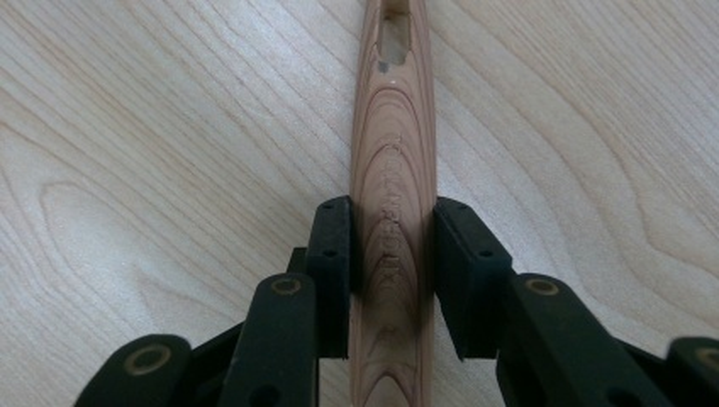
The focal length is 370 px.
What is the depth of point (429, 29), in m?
0.114
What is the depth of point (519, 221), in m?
0.114
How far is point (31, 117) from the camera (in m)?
0.115
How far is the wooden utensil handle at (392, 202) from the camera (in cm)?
9.4
